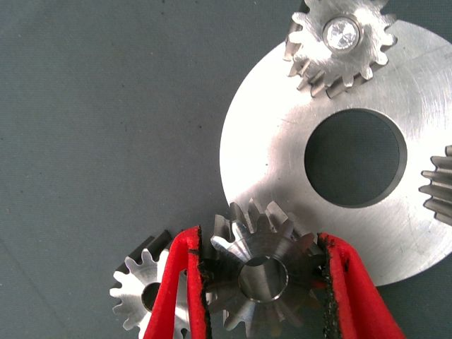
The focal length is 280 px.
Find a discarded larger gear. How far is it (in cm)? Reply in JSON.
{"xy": [263, 286], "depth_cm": 8.7}
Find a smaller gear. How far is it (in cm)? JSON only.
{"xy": [137, 293], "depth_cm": 13.0}
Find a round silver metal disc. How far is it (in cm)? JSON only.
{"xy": [397, 236], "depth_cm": 13.9}
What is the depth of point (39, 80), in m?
0.16
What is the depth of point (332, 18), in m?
0.10
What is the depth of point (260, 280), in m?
0.09
